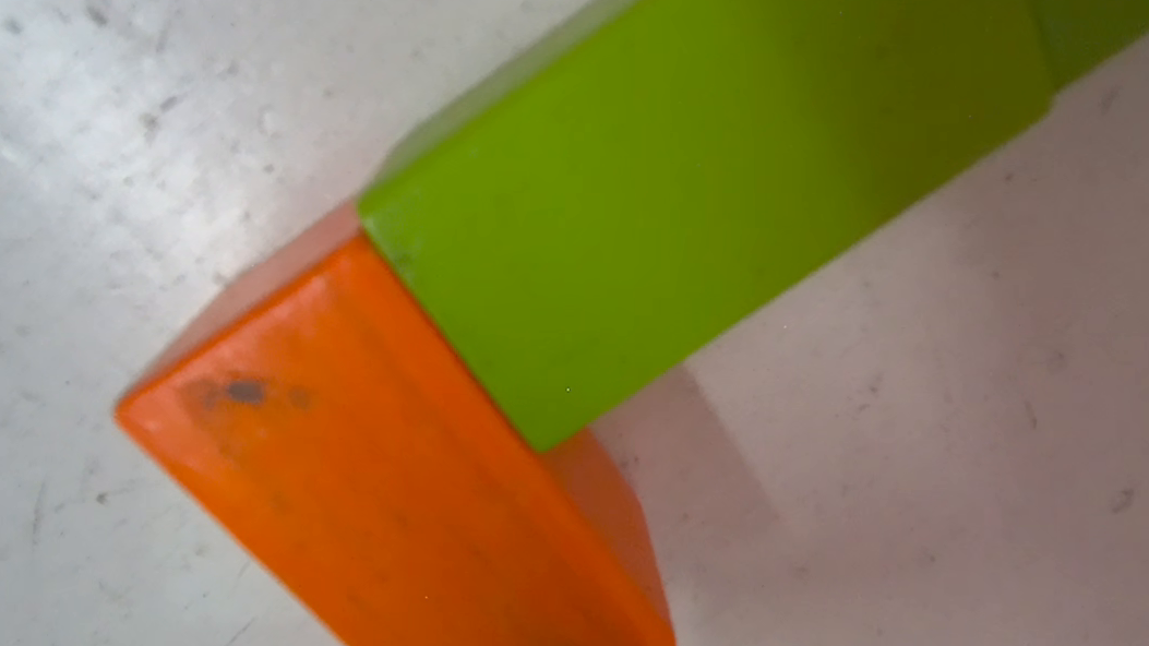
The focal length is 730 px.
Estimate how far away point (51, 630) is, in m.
0.11
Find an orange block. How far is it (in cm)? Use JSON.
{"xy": [393, 509], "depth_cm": 7.6}
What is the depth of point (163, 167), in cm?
8.8
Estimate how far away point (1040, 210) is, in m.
0.11
